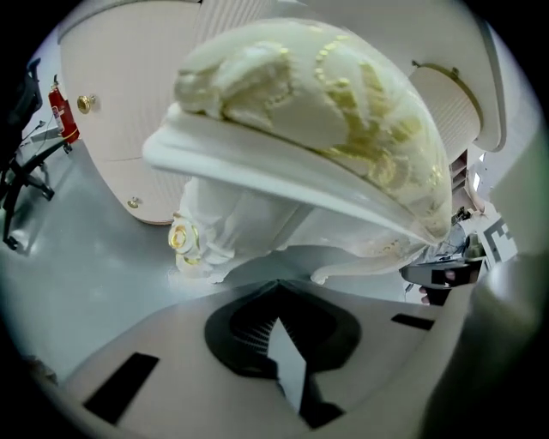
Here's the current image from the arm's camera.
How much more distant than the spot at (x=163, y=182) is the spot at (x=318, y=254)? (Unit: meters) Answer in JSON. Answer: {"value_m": 0.295}
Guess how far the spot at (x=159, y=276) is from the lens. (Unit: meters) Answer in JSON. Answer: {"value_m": 0.260}
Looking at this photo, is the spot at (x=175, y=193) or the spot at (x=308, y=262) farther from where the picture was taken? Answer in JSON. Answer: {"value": "spot at (x=308, y=262)"}
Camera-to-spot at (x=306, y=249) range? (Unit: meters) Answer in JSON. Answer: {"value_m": 0.481}
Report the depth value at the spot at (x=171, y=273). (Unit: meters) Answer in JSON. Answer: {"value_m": 0.278}
